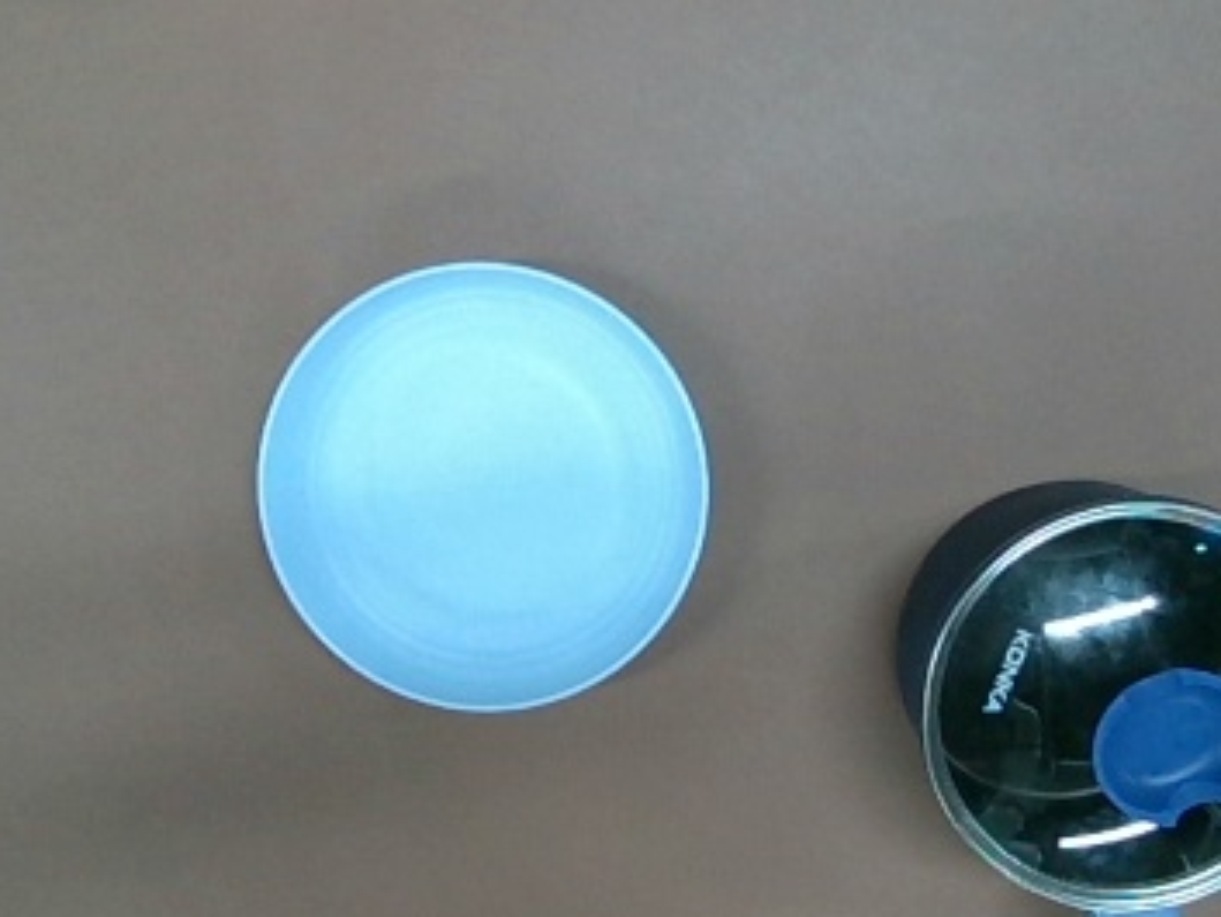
1. Any idea how wide the blue plate is? Reply in plain English.
200 millimeters or so.
